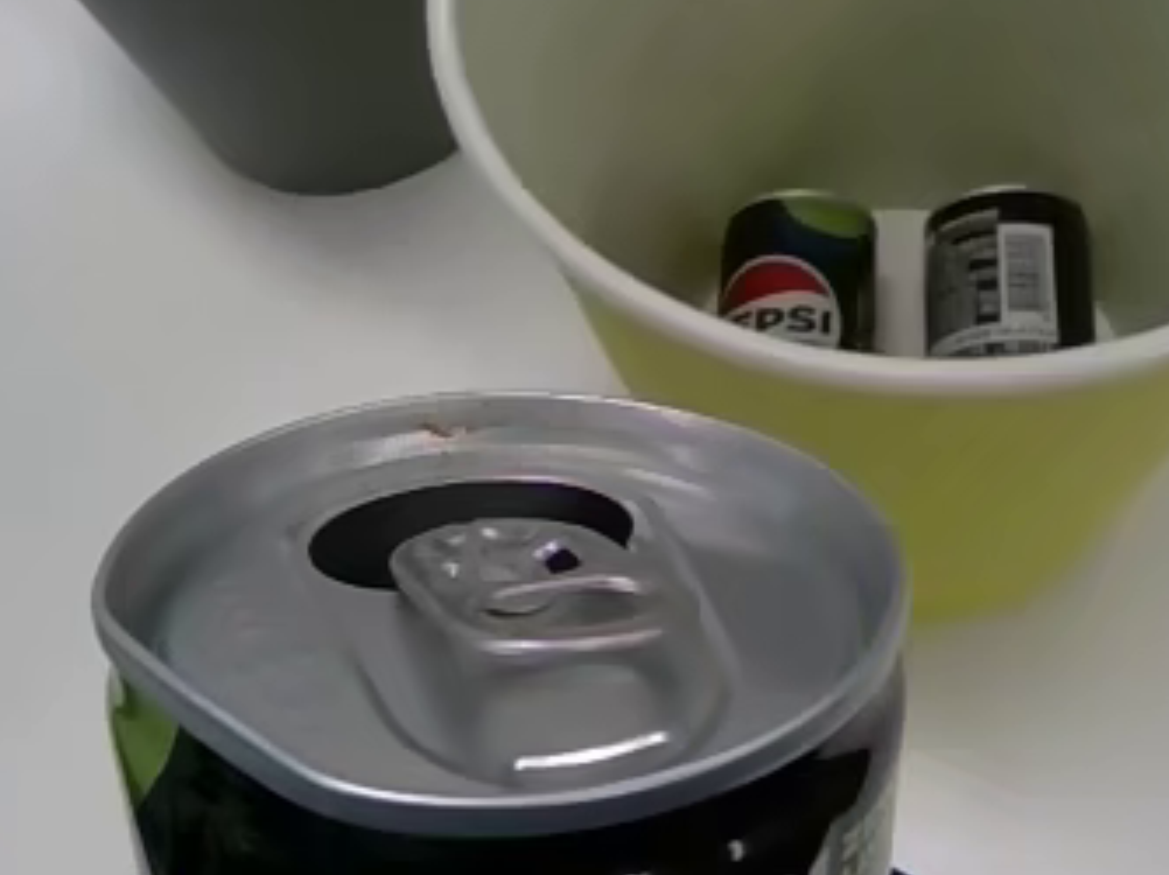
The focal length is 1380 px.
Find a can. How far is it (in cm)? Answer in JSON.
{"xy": [799, 260], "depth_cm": 42.7}
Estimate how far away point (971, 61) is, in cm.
42.6
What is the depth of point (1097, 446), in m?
0.270
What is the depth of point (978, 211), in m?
0.439
